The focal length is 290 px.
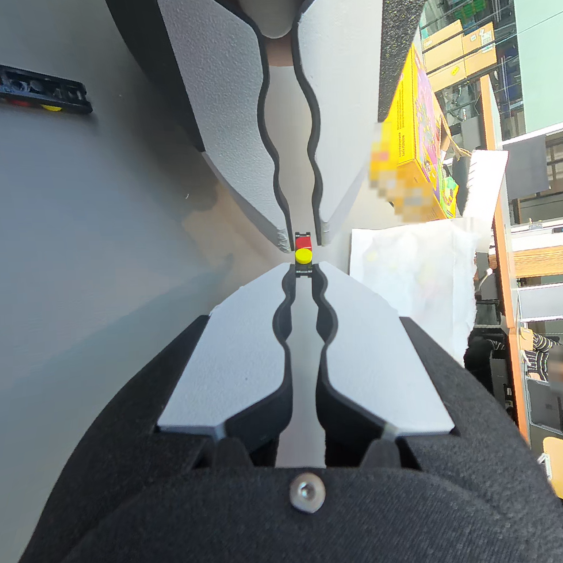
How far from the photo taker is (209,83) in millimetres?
99

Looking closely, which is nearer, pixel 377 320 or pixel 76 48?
pixel 377 320

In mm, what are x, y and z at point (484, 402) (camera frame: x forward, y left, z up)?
(64, -48, -28)

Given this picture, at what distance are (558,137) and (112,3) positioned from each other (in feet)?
21.07

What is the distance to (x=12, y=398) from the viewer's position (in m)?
0.09

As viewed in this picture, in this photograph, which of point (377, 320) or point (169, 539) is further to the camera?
point (377, 320)

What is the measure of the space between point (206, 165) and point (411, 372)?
0.13 metres

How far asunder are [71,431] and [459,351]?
0.658 ft

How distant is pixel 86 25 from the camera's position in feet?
0.38

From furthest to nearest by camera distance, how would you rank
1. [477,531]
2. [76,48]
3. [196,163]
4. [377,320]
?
1. [196,163]
2. [76,48]
3. [377,320]
4. [477,531]

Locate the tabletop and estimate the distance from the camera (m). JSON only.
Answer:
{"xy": [50, 204], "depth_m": 0.103}

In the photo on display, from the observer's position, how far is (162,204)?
0.13 meters

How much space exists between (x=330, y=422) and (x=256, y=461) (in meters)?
0.10

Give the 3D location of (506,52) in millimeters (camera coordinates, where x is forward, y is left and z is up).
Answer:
(2894, -2330, 2347)

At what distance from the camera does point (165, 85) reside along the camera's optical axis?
0.10 m

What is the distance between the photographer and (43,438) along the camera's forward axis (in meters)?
0.10

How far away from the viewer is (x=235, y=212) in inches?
6.28

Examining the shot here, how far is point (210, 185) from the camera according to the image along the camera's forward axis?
0.490 ft
